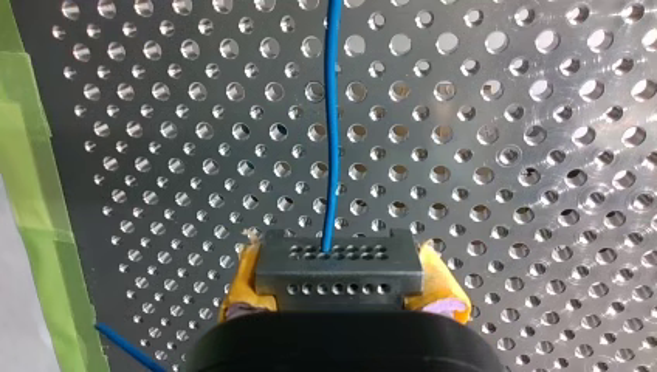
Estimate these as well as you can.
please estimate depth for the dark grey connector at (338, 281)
11.1 centimetres
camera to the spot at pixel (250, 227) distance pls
26.2 centimetres
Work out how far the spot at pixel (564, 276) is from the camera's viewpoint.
23.7 centimetres
